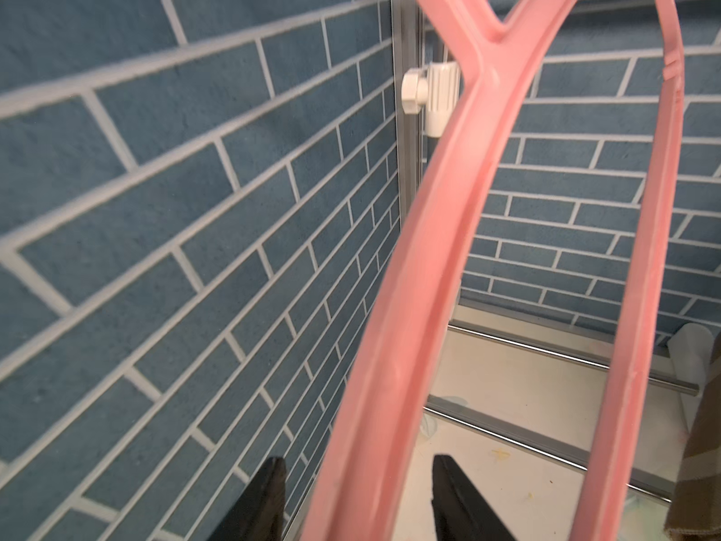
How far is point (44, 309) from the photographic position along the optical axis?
15.1 cm

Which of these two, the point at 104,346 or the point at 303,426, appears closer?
the point at 104,346

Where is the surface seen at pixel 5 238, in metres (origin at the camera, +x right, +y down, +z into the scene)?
(-0.158, -0.014, 0.136)

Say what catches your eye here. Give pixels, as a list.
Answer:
- pink plastic hanger (423,244)

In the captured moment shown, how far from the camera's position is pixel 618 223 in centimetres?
44.4

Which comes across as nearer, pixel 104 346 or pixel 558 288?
pixel 104 346

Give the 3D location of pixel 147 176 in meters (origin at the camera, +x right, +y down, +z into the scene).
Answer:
(-0.128, -0.052, 0.184)

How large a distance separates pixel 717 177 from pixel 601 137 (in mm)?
131

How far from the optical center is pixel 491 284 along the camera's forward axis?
608 millimetres

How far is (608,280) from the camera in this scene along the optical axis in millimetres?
494

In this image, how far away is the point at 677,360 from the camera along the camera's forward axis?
458 millimetres

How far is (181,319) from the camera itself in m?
0.223

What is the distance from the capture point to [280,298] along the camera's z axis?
0.322 meters

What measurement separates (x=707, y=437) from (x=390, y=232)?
1.514ft

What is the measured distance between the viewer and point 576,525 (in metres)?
0.068

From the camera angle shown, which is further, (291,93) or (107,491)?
(291,93)

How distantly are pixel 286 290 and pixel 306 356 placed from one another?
10.8 centimetres

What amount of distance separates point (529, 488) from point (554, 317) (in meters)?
0.313
